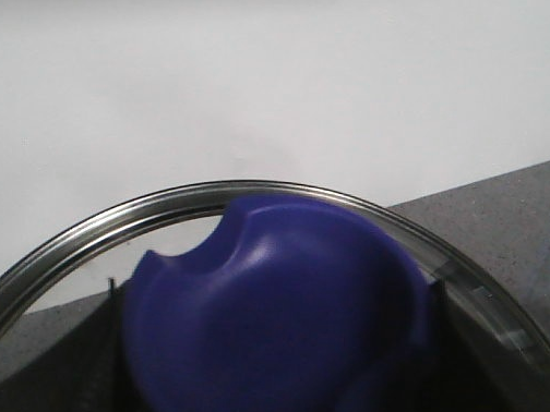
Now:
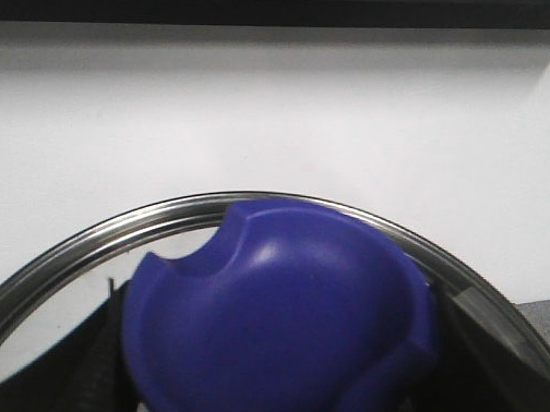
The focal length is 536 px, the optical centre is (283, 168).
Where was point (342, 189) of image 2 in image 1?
[143, 109]
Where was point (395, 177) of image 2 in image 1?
[205, 90]
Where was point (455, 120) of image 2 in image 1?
[262, 21]
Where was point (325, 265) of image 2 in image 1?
moved
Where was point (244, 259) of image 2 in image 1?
moved
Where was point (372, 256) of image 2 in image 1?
moved
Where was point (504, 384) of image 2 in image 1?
on the gripper
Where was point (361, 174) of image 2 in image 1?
[164, 90]
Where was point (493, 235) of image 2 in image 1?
[323, 145]
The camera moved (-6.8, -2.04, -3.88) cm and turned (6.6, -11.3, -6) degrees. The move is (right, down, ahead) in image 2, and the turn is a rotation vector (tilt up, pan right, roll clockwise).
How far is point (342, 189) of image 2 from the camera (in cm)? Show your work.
Match in image 1: (143, 109)
Lens distortion: small
Without the rotation = (143, 109) rotated by (-6.6, 11.3, 6) degrees = (256, 164)
Parallax in x = 256 − 342 = -86 px
Pixels from centre = 256 − 283 = -27 px
Depth = (focal length × move right − pixels from centre × move ahead) ÷ parallax = (536 × (-6.8) − (-27) × (-3.88)) ÷ (-86) = (-3644.8 − 104.76) ÷ (-86) = -3749.56 ÷ (-86) = 43.6 cm
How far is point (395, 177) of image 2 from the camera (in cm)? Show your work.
Match in image 1: (205, 90)
Lens distortion: small
Without the rotation = (205, 90) rotated by (-6.6, 11.3, 6) degrees = (317, 151)
Parallax in x = 317 − 395 = -78 px
Pixels from centre = 317 − 283 = 34 px
Depth = (focal length × move right − pixels from centre × move ahead) ÷ parallax = (536 × (-6.8) − 34 × (-3.88)) ÷ (-78) = (-3644.8 − (-131.92)) ÷ (-78) = -3512.88 ÷ (-78) = 45.0 cm
